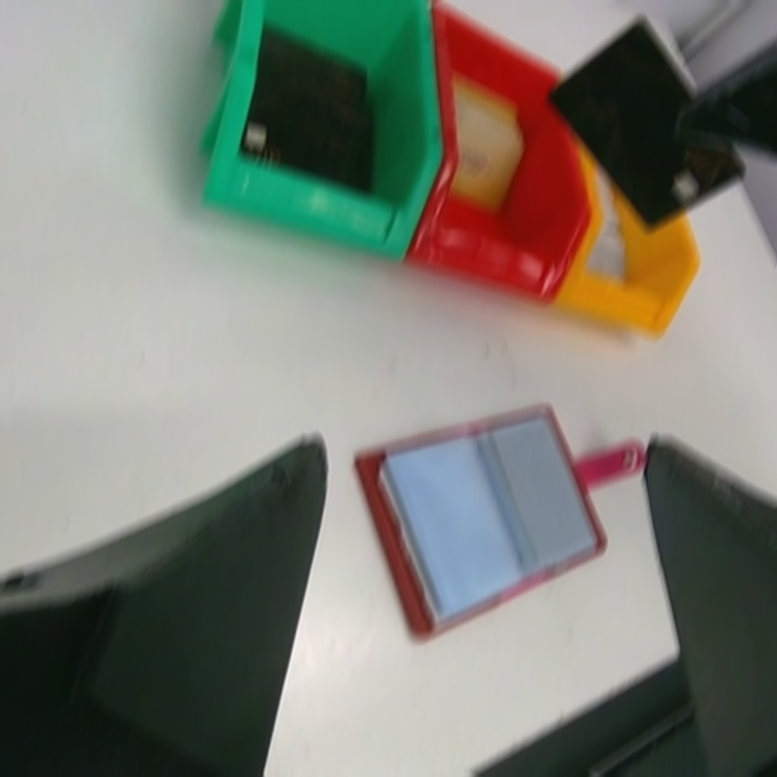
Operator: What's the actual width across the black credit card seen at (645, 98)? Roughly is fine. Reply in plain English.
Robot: Around 50 millimetres across.
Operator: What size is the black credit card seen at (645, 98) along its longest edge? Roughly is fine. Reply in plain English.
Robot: Approximately 81 millimetres.
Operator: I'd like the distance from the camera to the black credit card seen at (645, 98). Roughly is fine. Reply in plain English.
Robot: Somewhere near 296 millimetres.
